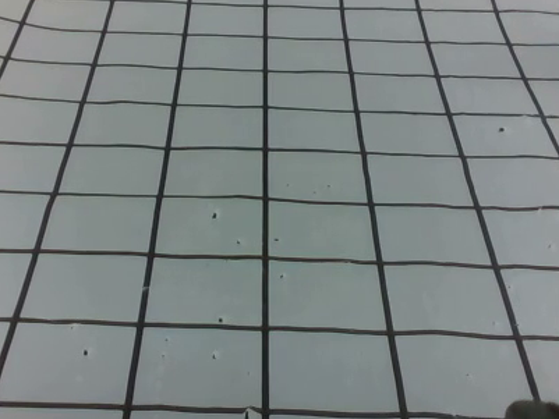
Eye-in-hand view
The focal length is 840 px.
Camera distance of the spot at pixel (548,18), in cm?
55.6
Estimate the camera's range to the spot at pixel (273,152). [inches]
16.8
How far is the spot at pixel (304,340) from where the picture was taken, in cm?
32.7
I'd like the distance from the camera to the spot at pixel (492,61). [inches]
20.1
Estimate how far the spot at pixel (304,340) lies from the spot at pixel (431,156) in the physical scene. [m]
0.146
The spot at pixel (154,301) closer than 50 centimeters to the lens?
Yes
